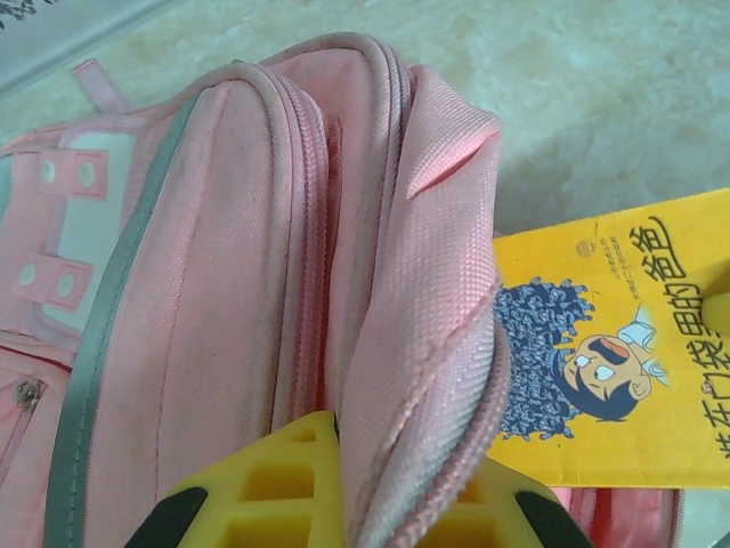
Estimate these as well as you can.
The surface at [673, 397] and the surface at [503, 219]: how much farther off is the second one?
I'd say 18.5 centimetres.
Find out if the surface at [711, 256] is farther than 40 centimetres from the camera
nope
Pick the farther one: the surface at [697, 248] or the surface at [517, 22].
That would be the surface at [517, 22].
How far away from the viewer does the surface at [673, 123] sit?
It's about 42.9 centimetres away.
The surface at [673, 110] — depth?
About 43.4 centimetres.
